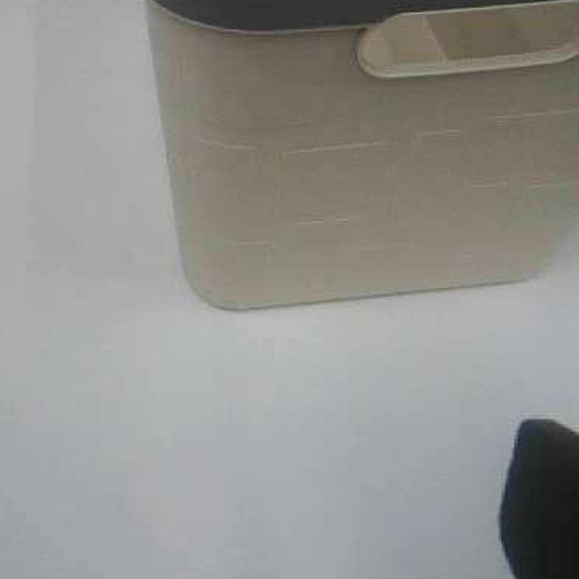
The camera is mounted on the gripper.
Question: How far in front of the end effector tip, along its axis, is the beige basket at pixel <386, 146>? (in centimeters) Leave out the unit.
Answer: 21.4

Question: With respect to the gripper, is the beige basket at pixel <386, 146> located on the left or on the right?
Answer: right

